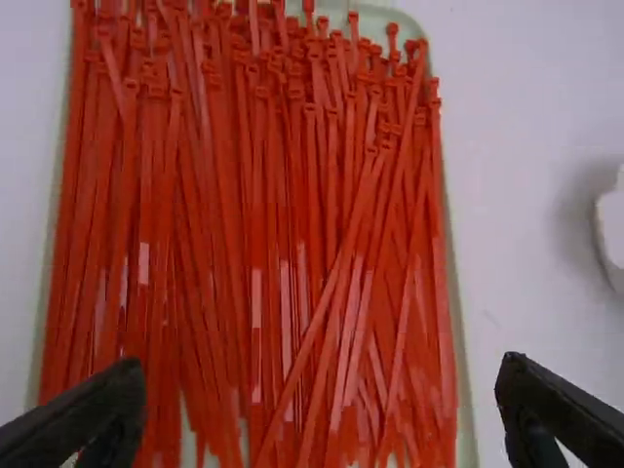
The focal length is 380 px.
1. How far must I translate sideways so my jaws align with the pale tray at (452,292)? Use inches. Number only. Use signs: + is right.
+3.9
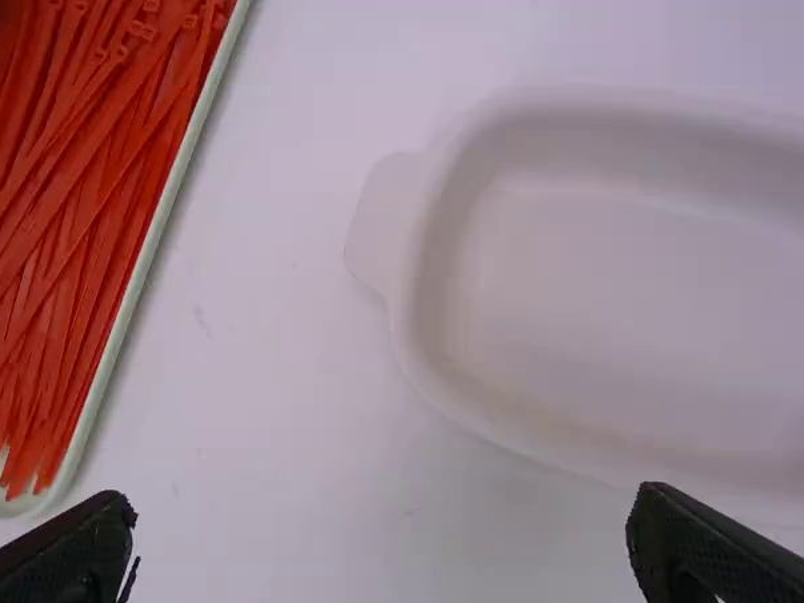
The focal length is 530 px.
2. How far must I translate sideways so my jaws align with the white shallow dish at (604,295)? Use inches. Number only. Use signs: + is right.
+3.8
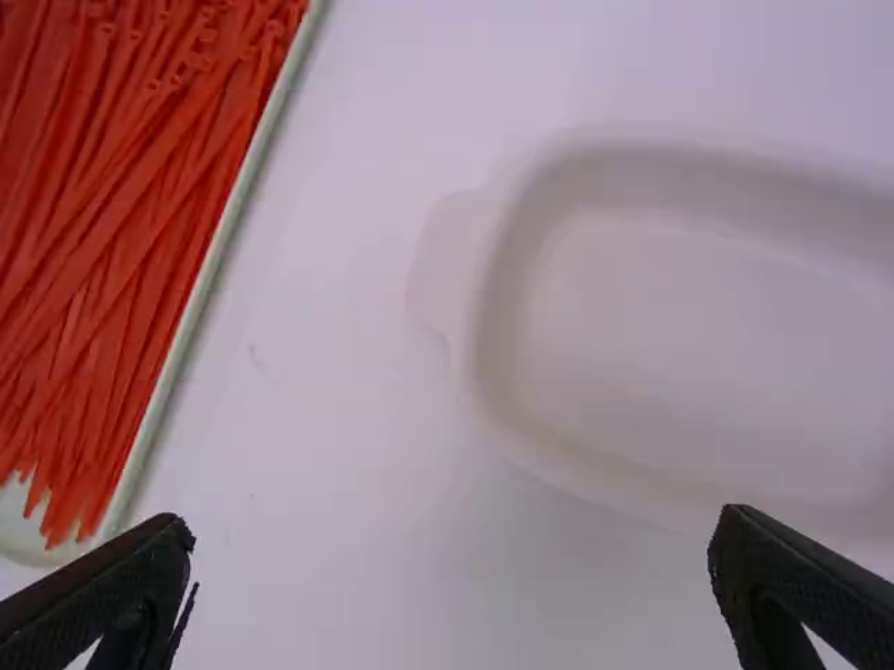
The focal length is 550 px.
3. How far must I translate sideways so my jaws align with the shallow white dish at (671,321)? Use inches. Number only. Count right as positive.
+3.7
